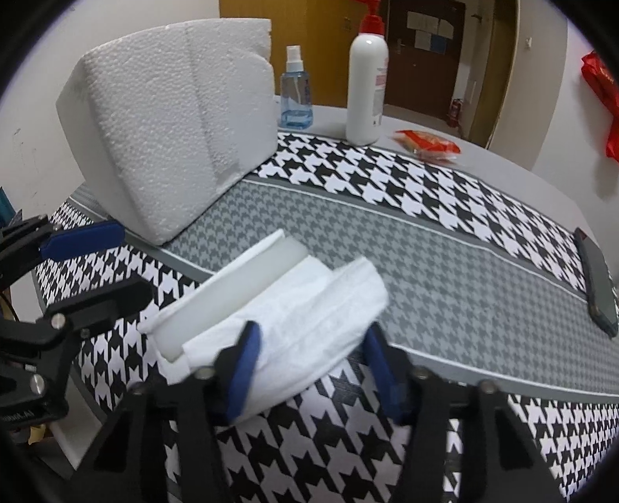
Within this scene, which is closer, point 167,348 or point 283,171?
point 167,348

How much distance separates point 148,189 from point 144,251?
6.3 cm

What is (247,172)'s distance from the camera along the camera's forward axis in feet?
0.752

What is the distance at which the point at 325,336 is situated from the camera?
0.365ft

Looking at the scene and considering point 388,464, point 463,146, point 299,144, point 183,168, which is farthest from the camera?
point 463,146

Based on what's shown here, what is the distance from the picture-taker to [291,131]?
31.1cm

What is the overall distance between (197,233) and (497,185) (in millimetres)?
350

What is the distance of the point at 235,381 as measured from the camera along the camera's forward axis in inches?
2.94

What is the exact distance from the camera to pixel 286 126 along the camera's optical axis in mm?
318

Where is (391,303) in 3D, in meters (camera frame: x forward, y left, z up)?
(0.136, -0.049, -0.031)

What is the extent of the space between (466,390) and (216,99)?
231 millimetres

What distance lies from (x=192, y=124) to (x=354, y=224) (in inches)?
5.72

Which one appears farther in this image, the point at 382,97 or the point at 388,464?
the point at 382,97

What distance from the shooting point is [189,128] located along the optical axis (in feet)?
0.469

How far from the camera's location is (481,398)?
5.2 centimetres

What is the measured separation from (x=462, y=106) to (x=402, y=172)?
3524 mm

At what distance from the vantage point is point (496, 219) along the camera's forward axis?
7.46 inches

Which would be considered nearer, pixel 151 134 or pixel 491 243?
pixel 151 134

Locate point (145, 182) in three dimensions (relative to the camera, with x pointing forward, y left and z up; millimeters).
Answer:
(128, 109, 47)

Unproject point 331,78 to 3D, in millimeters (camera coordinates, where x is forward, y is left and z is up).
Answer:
(1360, -148, 1215)

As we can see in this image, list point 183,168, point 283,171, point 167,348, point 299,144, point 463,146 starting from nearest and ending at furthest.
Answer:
point 167,348 < point 183,168 < point 283,171 < point 299,144 < point 463,146

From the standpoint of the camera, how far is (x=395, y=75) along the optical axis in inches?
104.31

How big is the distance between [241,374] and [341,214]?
0.466 feet
